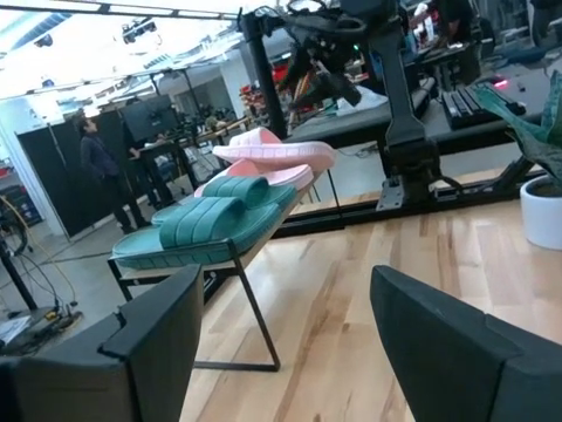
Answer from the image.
| depth at point [74, 301] | 3.12 m |
| point [93, 293] depth (from camera) | 3.29 m |
| point [249, 306] rearward offset from point [386, 324] | 0.53 m |
| point [198, 36] z distance from camera | 4.97 m |
| larger camera distance point [53, 108] or point [467, 117] | point [53, 108] |
